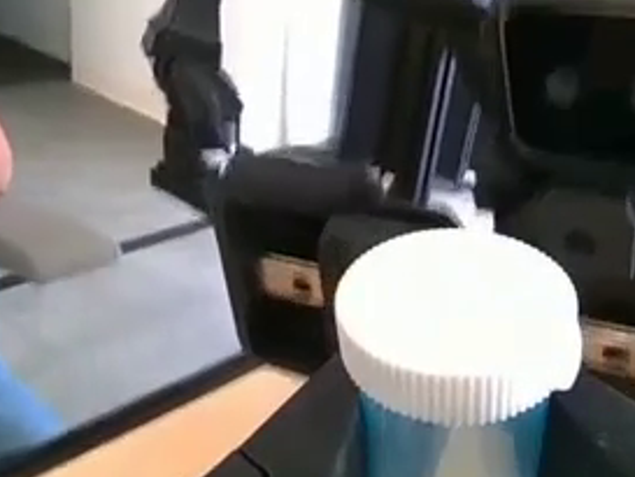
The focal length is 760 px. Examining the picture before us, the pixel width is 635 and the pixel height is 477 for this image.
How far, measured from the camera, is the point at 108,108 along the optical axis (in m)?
3.25

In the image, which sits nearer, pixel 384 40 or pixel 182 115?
pixel 384 40

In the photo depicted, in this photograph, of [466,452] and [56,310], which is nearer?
[466,452]

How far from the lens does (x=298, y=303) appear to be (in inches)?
7.11

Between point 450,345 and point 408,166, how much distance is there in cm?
44.0

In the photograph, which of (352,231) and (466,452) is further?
(352,231)

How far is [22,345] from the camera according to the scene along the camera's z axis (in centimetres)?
171.3

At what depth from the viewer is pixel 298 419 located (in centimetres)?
8.2

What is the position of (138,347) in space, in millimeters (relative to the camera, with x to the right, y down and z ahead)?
(-402, 249, 1741)

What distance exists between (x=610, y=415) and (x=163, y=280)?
1.99m

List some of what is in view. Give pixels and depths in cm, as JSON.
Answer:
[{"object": "light blue bottle", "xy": [450, 464], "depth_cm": 8.5}]

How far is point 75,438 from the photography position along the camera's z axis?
1.371 ft

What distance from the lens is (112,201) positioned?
241.5 centimetres

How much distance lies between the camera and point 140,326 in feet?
5.97

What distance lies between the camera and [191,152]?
67.7 cm

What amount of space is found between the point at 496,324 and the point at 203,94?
0.58 metres

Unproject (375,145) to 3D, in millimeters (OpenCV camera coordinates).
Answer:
(42, -65, 527)

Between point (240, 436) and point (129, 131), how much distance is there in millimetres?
2719
